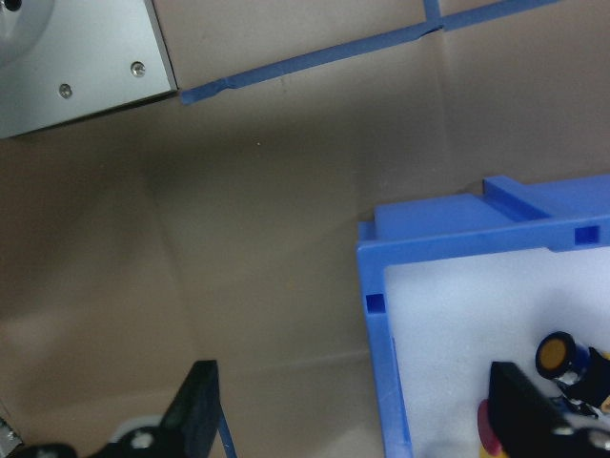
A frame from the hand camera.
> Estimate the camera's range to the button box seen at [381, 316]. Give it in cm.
21.3
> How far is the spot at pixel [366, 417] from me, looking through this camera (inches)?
15.2
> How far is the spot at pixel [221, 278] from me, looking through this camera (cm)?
36.8
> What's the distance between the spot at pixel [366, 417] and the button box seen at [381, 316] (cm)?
21.2
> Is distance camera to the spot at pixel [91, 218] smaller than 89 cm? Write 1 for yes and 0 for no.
1
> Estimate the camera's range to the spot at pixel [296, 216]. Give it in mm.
349
